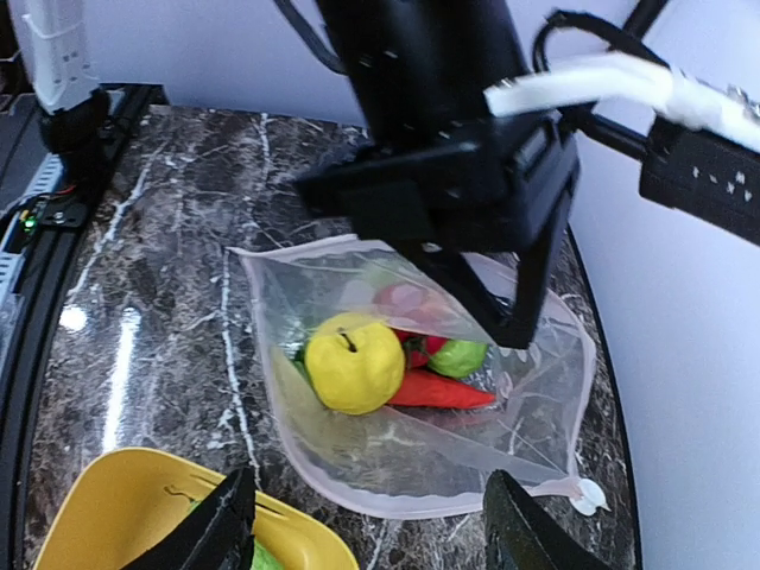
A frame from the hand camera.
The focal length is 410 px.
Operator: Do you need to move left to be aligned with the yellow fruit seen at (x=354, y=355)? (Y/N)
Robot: Y
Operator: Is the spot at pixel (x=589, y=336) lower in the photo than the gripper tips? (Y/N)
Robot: N.
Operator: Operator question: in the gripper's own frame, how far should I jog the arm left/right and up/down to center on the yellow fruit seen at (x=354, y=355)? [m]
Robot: Left: 0.012 m, down: 0.082 m.
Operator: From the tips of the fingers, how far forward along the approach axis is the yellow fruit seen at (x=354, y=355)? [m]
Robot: Roughly 0.176 m.
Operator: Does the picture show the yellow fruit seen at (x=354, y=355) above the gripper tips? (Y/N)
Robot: Y.
